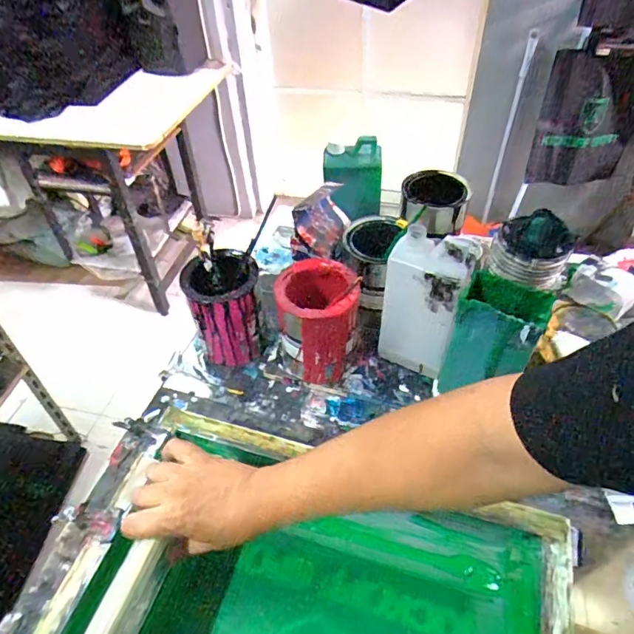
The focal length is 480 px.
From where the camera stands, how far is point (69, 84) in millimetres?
1599

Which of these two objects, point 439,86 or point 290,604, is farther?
point 439,86

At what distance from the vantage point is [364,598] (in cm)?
52.6

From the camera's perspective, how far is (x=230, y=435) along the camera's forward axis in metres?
0.603

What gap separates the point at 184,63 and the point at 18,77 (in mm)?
550

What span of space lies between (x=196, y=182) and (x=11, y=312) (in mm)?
934

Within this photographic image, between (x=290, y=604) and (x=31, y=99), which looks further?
(x=31, y=99)

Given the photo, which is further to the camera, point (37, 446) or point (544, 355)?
point (37, 446)

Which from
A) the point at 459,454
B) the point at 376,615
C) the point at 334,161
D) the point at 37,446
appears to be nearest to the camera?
the point at 459,454

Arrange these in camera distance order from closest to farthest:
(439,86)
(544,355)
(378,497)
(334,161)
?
(378,497) < (544,355) < (334,161) < (439,86)

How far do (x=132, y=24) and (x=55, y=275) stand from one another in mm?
1256

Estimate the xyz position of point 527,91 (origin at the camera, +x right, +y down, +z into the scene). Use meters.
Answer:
(0.797, -0.853, 1.798)

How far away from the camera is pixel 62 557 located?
0.550 m

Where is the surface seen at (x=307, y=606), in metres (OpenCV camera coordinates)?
(-0.011, 0.318, 0.523)

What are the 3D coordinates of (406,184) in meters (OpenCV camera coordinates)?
(0.141, -0.208, 0.747)

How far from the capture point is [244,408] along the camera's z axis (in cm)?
68.1

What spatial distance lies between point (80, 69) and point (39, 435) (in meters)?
1.227

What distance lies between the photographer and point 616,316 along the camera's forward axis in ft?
2.546

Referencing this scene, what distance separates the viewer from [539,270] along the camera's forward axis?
2.199 feet

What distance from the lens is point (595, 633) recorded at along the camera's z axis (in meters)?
0.510

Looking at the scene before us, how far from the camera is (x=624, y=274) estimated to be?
0.770 m

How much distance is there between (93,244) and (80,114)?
48.3cm

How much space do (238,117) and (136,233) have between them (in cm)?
73.4
